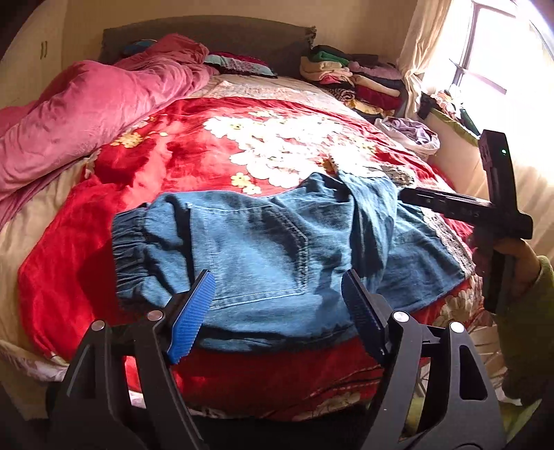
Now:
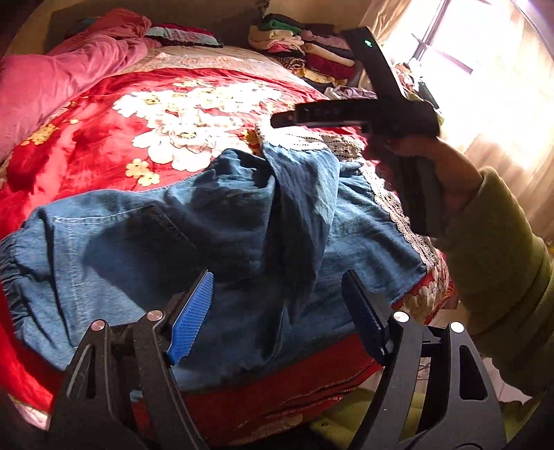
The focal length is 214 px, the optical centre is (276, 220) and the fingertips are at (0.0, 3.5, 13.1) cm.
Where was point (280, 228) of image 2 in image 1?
[358, 232]
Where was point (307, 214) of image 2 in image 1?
[377, 224]
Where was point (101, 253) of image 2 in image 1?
[229, 234]
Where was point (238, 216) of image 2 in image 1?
[331, 220]
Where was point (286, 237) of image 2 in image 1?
[363, 238]
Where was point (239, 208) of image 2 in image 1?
[331, 214]
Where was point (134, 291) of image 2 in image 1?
[259, 264]
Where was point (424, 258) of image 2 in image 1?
[463, 266]
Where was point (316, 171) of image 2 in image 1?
[381, 194]
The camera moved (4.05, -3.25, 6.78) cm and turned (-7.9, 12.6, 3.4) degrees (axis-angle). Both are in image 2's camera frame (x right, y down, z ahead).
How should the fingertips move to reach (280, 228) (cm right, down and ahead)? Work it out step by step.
In image 1: (358, 232)
Lens distortion: small
Corrected for the turn = (358, 232) rotated by (7.9, -12.6, -3.4) degrees = (307, 199)
Shift in y = 199 - 228 = -29 px
Pixels from centre = 199 - 220 = -21 px
Depth = (focal length · move down - pixels from centre · move ahead) / shift = (214 · (-3.25) - (-21) · 6.78) / (-29) = (-695.5 - (-142.38)) / (-29) = -553.12 / (-29) = 19.1 cm
Right of the camera = (x - centre x) · depth / focal length = (280 - 276) · 19.1 / 214 = 0.4 cm
Down from the camera = (y - centre y) · depth / focal length = (228 - 220) · 19.1 / 214 = 0.7 cm
From the fingertips = (right, down, depth) - fingertips = (0.4, 0.7, 19.1) - (0.0, 3.5, 13.1) = (0.4, -2.8, 6.0) cm
Between the fingers? no
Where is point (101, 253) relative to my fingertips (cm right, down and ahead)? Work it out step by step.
In image 1: (229, 234)
Lens distortion: too large to triangulate
Depth by eye ≈ 11.8 cm
Right of the camera ≈ -12.9 cm
Down from the camera ≈ 2.4 cm
From the fingertips = (right, down, depth) - fingertips = (-12.9, 2.4, 11.8) - (0.0, 3.5, 13.1) = (-12.9, -1.1, -1.3) cm
Between the fingers? no
